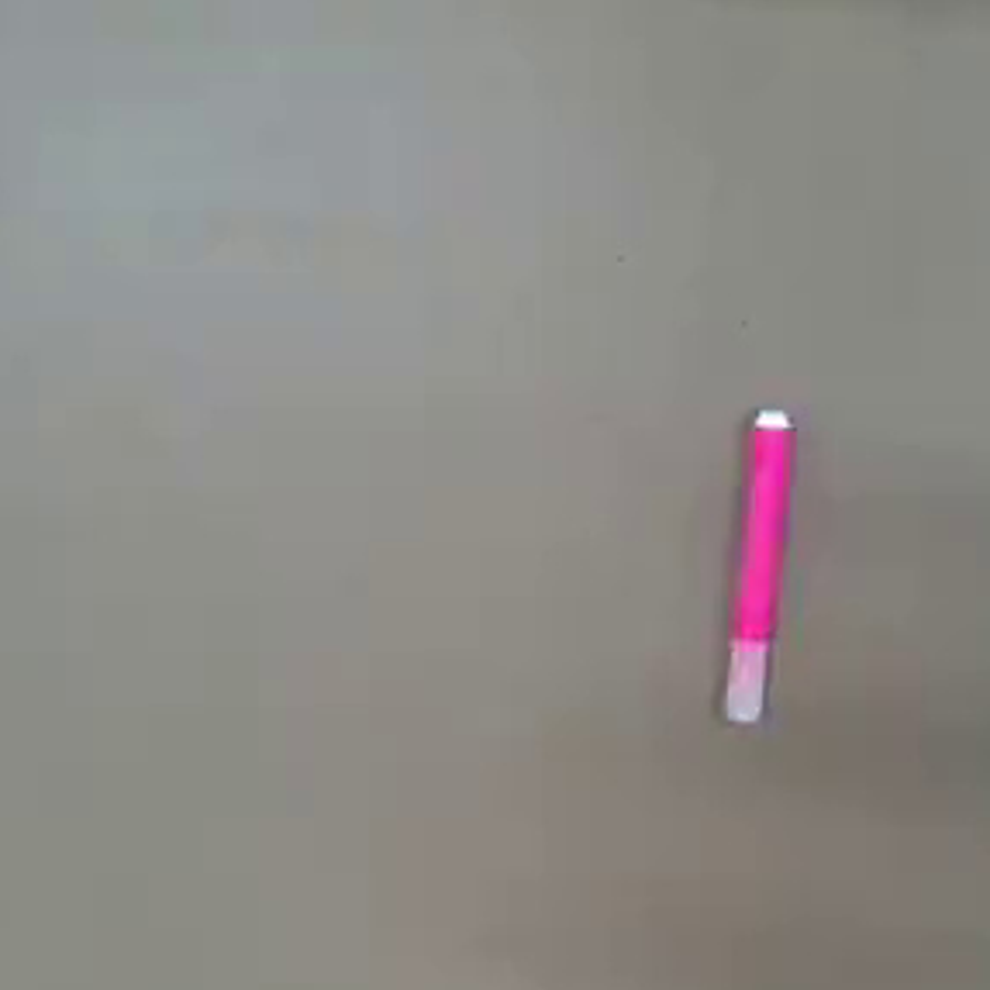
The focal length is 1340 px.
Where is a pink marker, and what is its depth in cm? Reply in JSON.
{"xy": [757, 567], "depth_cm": 56.6}
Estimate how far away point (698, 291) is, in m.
0.548
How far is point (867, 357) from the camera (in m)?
0.552
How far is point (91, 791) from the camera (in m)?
0.611
